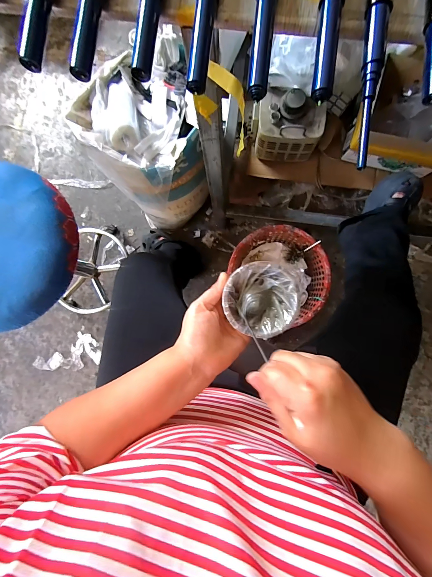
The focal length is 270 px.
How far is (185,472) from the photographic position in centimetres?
18.7

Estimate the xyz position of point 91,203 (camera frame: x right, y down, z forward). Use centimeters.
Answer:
(-48.8, -33.4, 105.9)

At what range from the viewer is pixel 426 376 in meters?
0.949

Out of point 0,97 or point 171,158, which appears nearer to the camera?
point 171,158

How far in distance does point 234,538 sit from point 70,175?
1.230 meters

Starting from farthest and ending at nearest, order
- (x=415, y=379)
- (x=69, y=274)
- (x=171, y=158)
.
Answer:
(x=415, y=379)
(x=171, y=158)
(x=69, y=274)

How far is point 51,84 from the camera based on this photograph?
109.2 centimetres

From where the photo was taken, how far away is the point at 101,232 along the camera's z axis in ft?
2.889

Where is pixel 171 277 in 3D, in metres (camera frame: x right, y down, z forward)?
(-0.096, -0.023, 0.584)

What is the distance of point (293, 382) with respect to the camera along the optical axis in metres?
0.205

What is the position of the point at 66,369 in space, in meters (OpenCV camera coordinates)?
(-0.559, 0.302, 1.013)

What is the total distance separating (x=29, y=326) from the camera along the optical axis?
103.8cm

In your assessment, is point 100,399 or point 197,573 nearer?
point 197,573

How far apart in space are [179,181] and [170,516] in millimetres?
724

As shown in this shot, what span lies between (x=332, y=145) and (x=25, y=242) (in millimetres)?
901

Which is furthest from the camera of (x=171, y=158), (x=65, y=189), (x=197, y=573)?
(x=65, y=189)

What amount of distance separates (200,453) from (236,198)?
93.8 centimetres

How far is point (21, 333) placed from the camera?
1049 millimetres

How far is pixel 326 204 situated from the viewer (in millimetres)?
1008

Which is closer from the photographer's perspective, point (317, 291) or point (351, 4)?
point (351, 4)

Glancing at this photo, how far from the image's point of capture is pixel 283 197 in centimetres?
100.5

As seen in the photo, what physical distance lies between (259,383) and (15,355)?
1166mm

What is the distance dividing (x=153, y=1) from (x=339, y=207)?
92.5 centimetres
